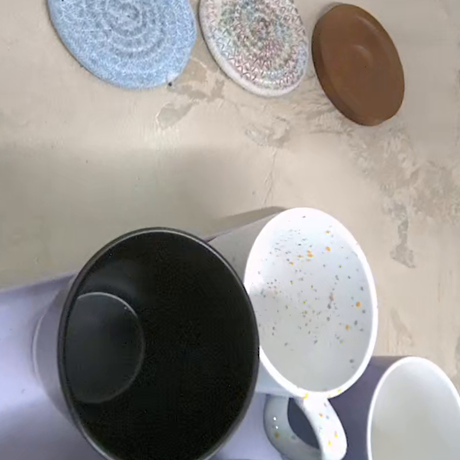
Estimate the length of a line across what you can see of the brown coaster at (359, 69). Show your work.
True size ≈ 10.8 cm
Edges: (329, 9), (385, 120)
Size in pixels = √((385 − 329)² + (120 − 9)²) = 124 px
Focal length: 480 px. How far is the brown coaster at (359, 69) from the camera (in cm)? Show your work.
Distance = focal length × true size / size in pixels = 480 × 10.8 / 124 = 41.8 cm
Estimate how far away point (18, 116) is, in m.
0.285
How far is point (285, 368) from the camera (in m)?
0.285
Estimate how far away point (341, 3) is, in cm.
45.9
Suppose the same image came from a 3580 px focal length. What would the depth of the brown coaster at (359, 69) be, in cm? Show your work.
Distance = focal length × true size / size in pixels = 3580 × 10.8 / 124 = 311.8 cm
